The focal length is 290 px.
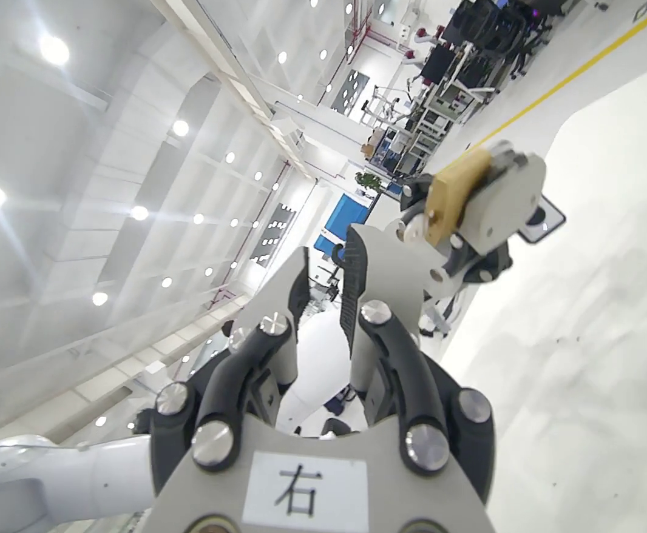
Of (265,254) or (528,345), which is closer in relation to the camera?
(528,345)

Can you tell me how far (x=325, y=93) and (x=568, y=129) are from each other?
23.624ft

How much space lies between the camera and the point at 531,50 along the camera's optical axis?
3404 millimetres

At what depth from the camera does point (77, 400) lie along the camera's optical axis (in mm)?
4025

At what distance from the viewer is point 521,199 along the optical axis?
5.97 inches

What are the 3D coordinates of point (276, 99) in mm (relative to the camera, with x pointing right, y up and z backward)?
(-843, 3172, -5145)

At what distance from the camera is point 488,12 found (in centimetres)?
324.8

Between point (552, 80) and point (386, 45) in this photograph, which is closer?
point (552, 80)

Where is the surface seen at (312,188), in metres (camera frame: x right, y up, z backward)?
(-0.203, 1.843, -6.622)

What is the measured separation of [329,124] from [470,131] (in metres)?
2.404

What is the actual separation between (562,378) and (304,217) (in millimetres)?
6552

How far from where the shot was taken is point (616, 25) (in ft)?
5.592

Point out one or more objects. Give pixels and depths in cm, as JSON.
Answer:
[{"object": "padlock", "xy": [452, 195], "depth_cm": 13.8}]

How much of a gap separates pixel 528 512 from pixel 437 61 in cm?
544.5

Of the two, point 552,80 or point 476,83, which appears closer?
point 552,80

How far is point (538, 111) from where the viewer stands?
8.015ft

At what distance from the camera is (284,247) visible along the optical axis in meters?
6.748

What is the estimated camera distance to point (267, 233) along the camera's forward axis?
6.755m
